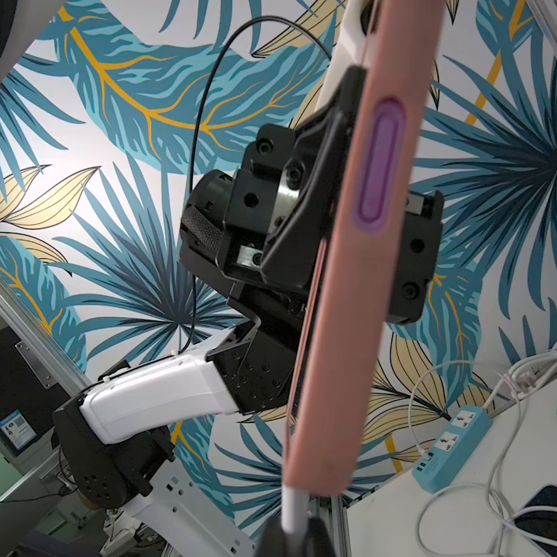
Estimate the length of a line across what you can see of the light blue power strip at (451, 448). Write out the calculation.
Physical span ≈ 16.5 cm
Edges: (422, 488), (482, 408)
Apparent span = √((482 − 422)² + (488 − 408)²) = 100 px
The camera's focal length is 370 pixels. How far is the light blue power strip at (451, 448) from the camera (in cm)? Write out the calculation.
Distance from the camera = focal length × physical span / apparent span = 370 × 16.5 / 100 = 61.0 cm
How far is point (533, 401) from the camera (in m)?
0.612
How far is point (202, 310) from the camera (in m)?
0.704
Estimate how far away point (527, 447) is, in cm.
55.3
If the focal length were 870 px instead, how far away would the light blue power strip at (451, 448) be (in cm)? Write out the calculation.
Distance from the camera = focal length × physical span / apparent span = 870 × 16.5 / 100 = 143.6 cm
